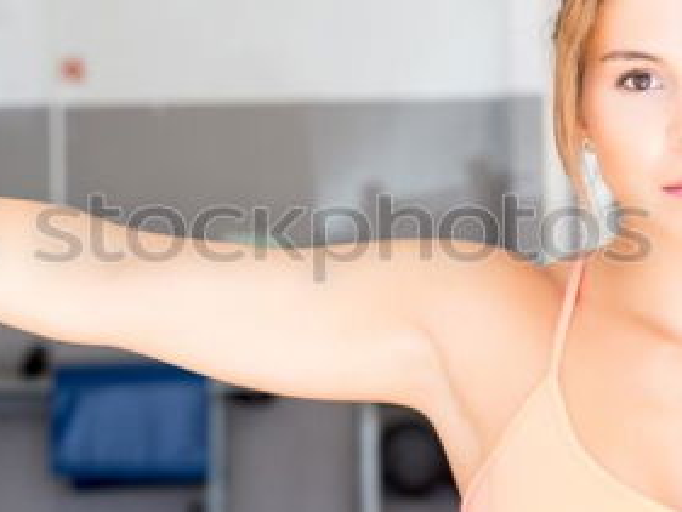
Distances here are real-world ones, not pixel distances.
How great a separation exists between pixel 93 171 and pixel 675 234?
497 cm

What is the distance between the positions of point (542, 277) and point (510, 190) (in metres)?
4.69

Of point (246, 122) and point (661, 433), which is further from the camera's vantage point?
point (246, 122)

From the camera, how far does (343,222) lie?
18.7 ft

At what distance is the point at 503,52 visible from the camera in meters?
5.73

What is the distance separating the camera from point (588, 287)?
91 centimetres

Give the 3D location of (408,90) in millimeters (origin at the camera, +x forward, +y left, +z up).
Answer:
(5754, -229, 557)

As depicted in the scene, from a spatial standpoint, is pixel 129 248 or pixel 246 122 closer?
pixel 129 248

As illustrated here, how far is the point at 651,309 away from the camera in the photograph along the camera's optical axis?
35.0 inches

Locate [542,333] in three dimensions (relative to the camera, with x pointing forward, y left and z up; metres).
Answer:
(0.88, -0.10, -0.04)

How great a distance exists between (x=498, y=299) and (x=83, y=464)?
4.41 meters

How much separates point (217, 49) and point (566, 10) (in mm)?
4941

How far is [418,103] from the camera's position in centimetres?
576

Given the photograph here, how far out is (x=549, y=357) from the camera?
0.87 metres

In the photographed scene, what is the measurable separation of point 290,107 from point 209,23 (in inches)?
15.4

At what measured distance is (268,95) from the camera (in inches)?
226

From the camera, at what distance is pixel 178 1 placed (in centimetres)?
569

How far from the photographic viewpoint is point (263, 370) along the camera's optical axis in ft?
2.72

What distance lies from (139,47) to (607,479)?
501 cm

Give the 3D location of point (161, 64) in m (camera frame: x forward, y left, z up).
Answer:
(5.71, 0.60, 0.64)

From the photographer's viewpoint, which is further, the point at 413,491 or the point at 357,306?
the point at 413,491
